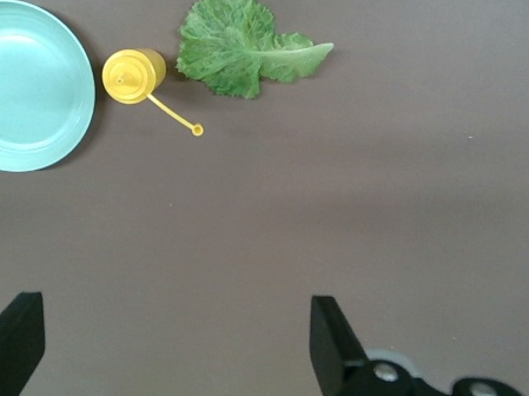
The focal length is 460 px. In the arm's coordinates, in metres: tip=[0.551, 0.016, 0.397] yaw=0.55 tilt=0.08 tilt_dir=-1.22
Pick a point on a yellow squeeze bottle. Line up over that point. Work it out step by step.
Yellow squeeze bottle: pixel (133, 72)
Spot straight below the gripper: (204, 126)
Error right in the picture ≈ -0.057 m
Error up in the picture ≈ 0.072 m
Picture right, in the arm's axes = (cos(yaw), sin(yaw)) = (cos(0.55), sin(0.55)) = (0.853, 0.523)
Picture up, in the arm's axes = (-sin(yaw), cos(yaw)) = (-0.523, 0.853)
Move = error right × picture right + error up × picture up = -0.057 × (0.853, 0.523) + 0.072 × (-0.523, 0.853) = (-0.086, 0.032) m
Target = tip + move = (0.551, 0.016) + (-0.086, 0.032) = (0.465, 0.048) m
Length of the move = √((-0.086)² + 0.032²) = 0.092 m
Already lined up (within 0.02 m)? 0.092 ≥ 0.02, so no
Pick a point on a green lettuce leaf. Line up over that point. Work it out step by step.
Green lettuce leaf: pixel (233, 46)
Spot straight below the gripper: (204, 126)
Error right in the picture ≈ 0.036 m
Error up in the picture ≈ 0.095 m
Picture right, in the arm's axes = (cos(yaw), sin(yaw)) = (cos(0.55), sin(0.55)) = (0.853, 0.523)
Picture up, in the arm's axes = (-sin(yaw), cos(yaw)) = (-0.523, 0.853)
Move = error right × picture right + error up × picture up = 0.036 × (0.853, 0.523) + 0.095 × (-0.523, 0.853) = (-0.019, 0.100) m
Target = tip + move = (0.551, 0.016) + (-0.019, 0.100) = (0.532, 0.116) m
Length of the move = √((-0.019)² + 0.100²) = 0.102 m
Already lined up (within 0.02 m)? 0.102 ≥ 0.02, so no
